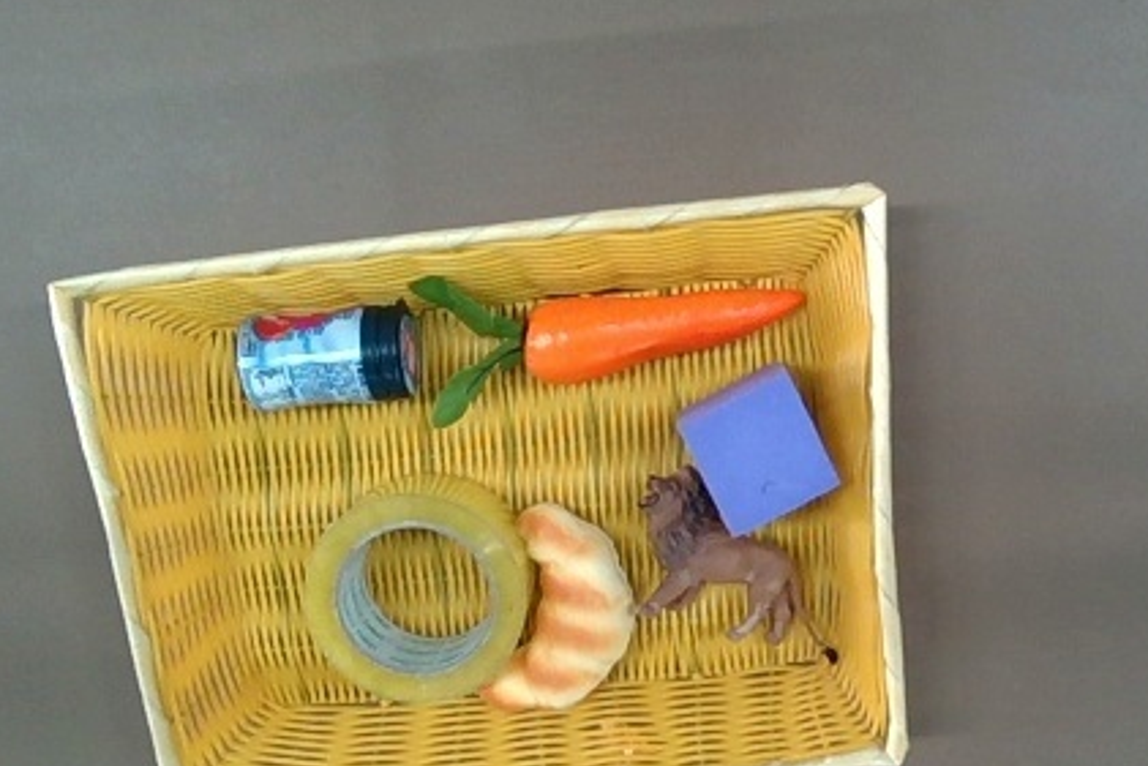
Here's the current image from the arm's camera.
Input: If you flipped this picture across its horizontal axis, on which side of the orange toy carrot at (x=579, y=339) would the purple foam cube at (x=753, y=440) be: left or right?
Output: Right
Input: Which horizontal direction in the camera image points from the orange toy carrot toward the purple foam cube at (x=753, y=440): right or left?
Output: Right
